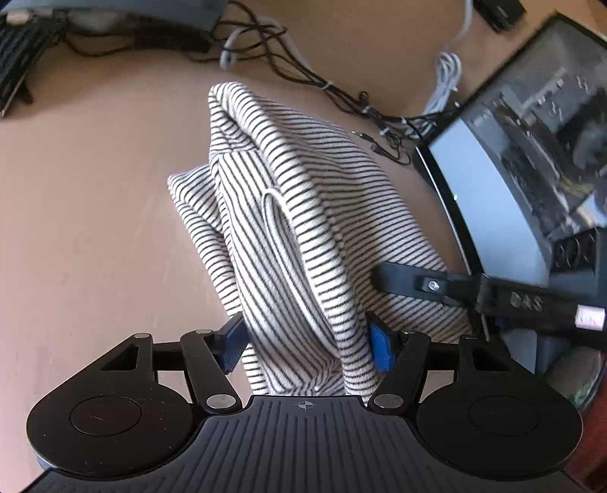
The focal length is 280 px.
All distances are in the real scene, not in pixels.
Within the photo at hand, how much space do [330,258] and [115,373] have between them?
0.316 ft

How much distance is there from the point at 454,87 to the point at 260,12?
33.1 centimetres

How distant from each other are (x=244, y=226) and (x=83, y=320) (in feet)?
0.34

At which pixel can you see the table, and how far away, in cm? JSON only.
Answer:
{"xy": [95, 228], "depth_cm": 13.7}

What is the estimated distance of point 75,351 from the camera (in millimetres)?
101

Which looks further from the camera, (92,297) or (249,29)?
(249,29)

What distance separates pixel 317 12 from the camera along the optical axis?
0.30m

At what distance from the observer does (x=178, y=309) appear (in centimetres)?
14.3

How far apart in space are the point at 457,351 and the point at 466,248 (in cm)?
30.7

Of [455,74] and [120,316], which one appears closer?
[120,316]

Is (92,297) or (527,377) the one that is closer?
(527,377)

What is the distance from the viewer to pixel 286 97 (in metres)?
0.34

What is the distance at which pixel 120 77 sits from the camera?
205 mm

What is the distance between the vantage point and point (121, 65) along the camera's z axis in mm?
213

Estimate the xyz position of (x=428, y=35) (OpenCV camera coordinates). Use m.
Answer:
(0.193, -0.342, 0.326)

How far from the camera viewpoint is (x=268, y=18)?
273mm

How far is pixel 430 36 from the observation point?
1.072ft

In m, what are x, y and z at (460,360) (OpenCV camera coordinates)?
(0.046, 0.033, 0.072)
